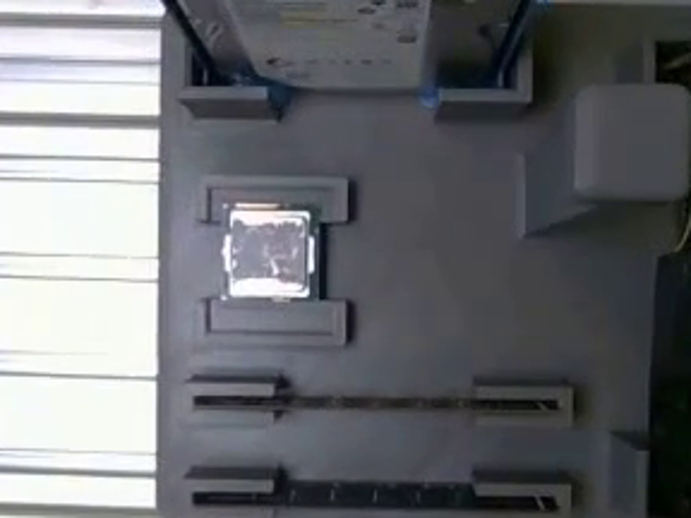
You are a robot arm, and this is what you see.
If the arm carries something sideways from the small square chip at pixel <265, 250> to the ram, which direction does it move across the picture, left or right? right
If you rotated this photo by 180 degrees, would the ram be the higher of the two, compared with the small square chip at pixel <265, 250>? yes
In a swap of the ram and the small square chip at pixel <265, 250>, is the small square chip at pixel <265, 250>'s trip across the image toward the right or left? right
